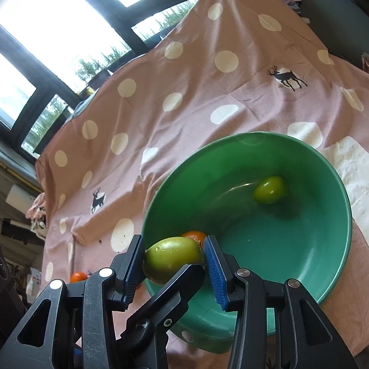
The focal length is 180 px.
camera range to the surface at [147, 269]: 0.11 m
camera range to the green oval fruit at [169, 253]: 0.10 m
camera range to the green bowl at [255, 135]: 0.18 m
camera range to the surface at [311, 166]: 0.14 m
